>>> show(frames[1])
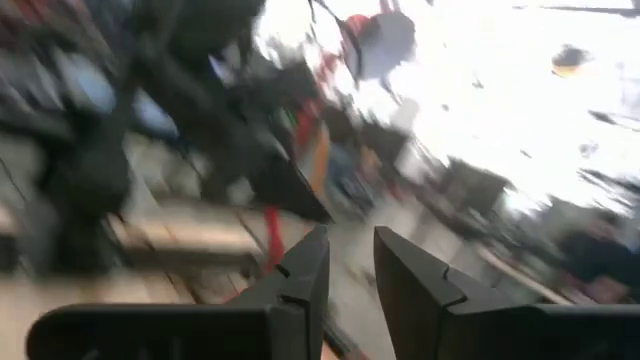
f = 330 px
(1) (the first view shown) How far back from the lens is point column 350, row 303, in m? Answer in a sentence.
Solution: That's 2.67 m.
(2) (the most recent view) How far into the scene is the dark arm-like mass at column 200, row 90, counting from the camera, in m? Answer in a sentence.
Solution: I'd estimate 0.25 m.
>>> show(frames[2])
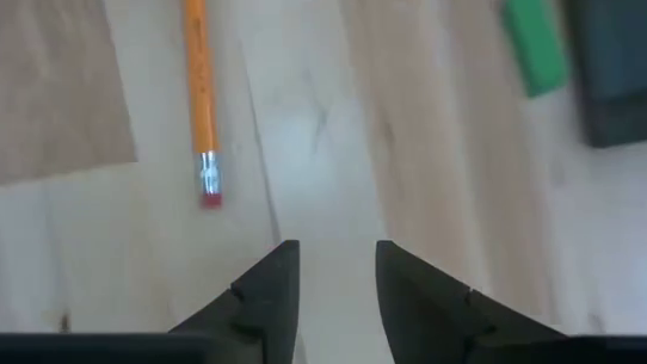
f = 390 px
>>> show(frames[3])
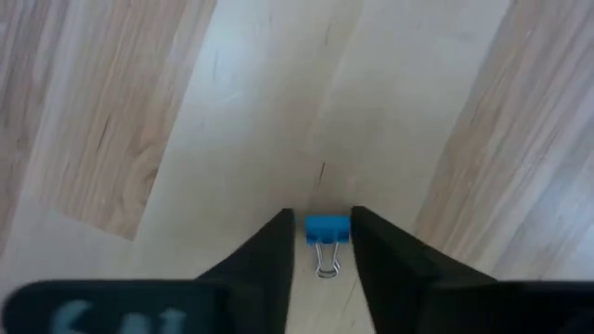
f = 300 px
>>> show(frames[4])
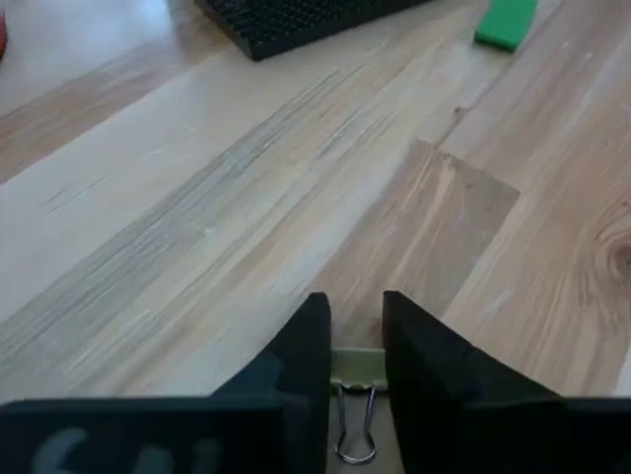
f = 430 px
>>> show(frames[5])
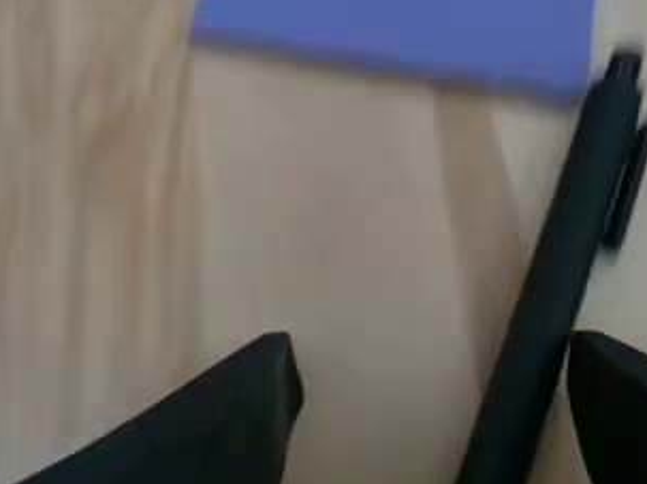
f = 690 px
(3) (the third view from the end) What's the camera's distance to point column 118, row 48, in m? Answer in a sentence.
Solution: I'd estimate 0.09 m.
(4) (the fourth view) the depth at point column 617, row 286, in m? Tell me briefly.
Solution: Roughly 0.11 m from the viewpoint.
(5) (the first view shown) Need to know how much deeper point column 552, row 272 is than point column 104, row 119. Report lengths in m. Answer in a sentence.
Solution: Point column 552, row 272 is 2.07 m farther back.
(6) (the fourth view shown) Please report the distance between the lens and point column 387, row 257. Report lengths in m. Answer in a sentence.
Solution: It's 0.11 m away.
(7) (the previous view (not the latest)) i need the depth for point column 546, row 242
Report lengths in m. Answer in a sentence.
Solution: The depth is 0.12 m.
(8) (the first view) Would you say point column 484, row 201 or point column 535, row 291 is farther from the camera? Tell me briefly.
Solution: Looks like point column 484, row 201.
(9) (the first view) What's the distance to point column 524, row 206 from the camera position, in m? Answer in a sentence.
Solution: The camera is 2.72 m from point column 524, row 206.
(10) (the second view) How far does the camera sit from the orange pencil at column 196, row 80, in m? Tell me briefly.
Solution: Looks like 0.14 m.
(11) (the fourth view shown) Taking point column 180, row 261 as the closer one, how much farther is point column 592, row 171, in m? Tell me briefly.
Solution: Roughly 0.02 m farther from the camera.
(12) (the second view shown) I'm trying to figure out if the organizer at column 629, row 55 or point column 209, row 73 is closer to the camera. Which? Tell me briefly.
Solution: Point column 209, row 73.
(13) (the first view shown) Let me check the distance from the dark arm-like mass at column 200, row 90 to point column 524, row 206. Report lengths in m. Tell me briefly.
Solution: 3.07 m or so.
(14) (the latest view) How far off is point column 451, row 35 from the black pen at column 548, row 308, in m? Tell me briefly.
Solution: Looks like 0.06 m.
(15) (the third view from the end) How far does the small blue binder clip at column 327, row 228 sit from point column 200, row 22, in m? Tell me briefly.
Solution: Best guess: 0.07 m.
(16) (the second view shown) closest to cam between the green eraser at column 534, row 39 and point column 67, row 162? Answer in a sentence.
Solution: Point column 67, row 162 sits closer.
